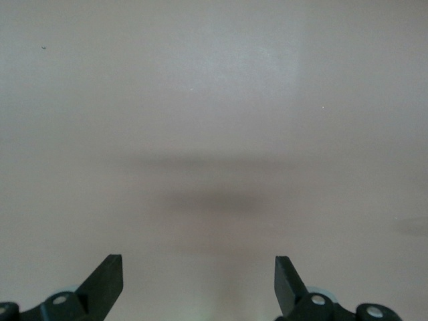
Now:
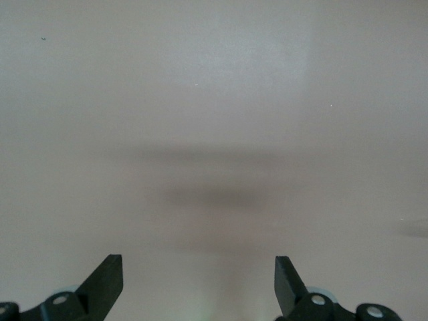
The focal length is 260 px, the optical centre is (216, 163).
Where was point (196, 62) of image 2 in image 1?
[191, 67]
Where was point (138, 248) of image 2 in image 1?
[137, 250]
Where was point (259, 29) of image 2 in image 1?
[251, 34]
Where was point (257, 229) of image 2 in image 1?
[254, 230]
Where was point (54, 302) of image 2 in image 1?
on the gripper
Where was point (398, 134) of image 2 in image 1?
[389, 133]
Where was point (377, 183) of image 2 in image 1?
[371, 182]
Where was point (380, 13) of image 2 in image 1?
[367, 17]
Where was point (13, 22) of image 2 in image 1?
[15, 33]
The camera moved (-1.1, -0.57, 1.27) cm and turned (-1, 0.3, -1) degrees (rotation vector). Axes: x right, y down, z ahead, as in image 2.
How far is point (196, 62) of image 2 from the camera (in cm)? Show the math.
Match in image 1: (191, 67)
Lens distortion: small
Without the rotation = (191, 67) rotated by (1, -0.3, 1) degrees = (191, 61)
Disparity in x = 191 - 196 = -5 px, too small to triangulate
Estimated depth ~ 50.9 cm
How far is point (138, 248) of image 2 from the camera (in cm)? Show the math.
Match in image 1: (137, 250)
Lens distortion: small
Without the rotation = (137, 250) rotated by (1, -0.3, 1) degrees = (134, 244)
Disparity in x = 134 - 138 = -4 px, too small to triangulate
Estimated depth ~ 61.4 cm
